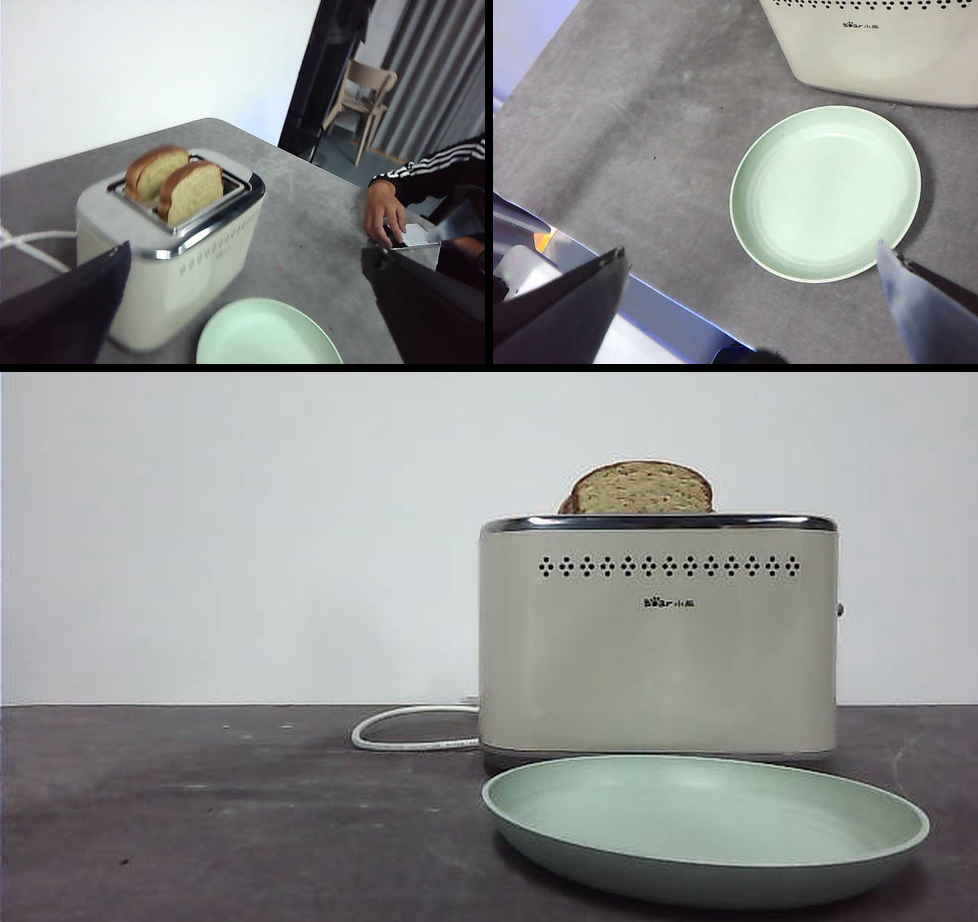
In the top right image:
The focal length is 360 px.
**Current distance from fingertips to the plate at pixel (826,193)?**
around 26.4 cm

